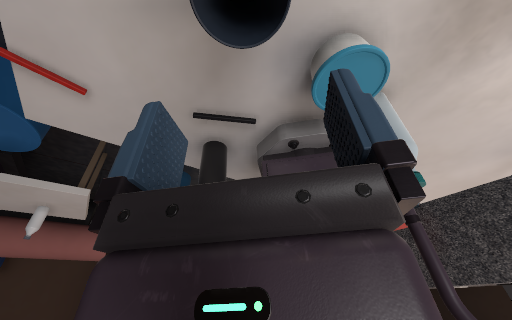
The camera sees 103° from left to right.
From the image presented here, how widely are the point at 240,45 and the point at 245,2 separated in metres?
0.108

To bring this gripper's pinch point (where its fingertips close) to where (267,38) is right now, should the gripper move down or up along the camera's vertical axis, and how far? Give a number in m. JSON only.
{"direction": "up", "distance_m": 0.093}

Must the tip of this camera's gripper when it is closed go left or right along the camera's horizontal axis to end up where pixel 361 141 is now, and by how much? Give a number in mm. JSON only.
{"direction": "right", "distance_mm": 46}

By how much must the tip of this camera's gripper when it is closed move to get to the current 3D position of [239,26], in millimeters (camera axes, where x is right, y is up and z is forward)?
(-14, 124, 109)

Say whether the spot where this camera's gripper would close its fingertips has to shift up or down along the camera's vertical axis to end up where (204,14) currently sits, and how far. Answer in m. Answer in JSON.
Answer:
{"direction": "up", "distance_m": 0.115}

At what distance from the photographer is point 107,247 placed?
0.213ft

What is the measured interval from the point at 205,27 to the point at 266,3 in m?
0.097

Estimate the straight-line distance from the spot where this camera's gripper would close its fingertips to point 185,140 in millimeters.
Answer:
50

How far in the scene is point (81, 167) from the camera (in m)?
1.795

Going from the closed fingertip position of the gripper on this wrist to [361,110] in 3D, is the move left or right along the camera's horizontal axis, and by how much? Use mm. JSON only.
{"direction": "right", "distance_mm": 50}

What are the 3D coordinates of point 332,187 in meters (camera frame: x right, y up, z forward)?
(0.024, -0.009, 0.063)

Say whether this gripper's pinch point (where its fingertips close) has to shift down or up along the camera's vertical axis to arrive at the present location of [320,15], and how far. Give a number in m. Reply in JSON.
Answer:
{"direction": "up", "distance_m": 0.178}

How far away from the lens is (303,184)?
6.5cm

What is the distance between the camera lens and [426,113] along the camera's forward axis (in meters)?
0.466

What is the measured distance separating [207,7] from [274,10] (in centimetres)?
7.1

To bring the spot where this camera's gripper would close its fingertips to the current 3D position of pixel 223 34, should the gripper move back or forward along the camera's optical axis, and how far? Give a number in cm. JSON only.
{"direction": "forward", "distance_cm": 8.8}

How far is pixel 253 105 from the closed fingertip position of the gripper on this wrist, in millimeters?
308

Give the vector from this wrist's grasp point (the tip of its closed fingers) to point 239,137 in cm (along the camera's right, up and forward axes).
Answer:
(-3.6, 2.5, 37.7)

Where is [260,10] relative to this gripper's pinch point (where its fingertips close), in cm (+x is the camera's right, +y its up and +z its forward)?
(1.1, 15.0, 11.9)

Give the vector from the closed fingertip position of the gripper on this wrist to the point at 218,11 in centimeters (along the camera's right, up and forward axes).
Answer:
(-3.8, 14.1, 10.8)
